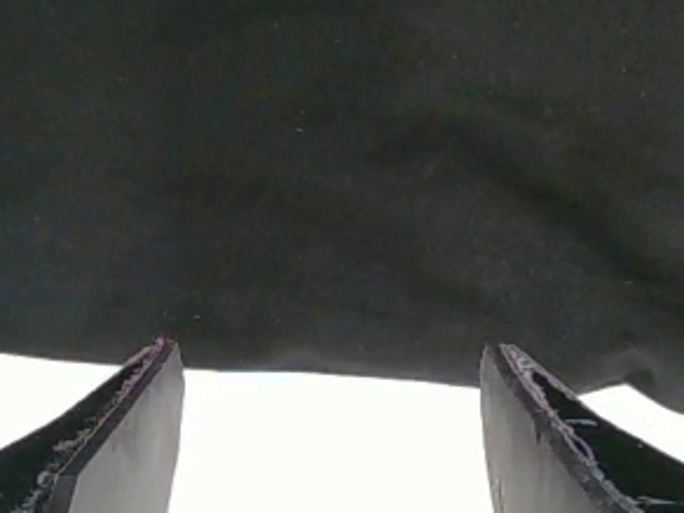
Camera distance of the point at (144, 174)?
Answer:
0.211m.
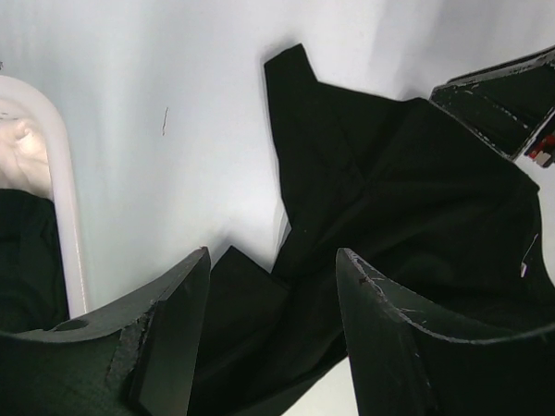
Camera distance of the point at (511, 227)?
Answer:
0.403m.
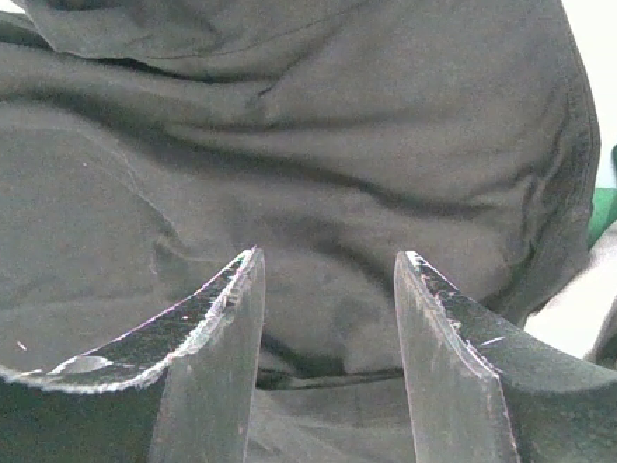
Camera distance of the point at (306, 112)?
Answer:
0.280m.
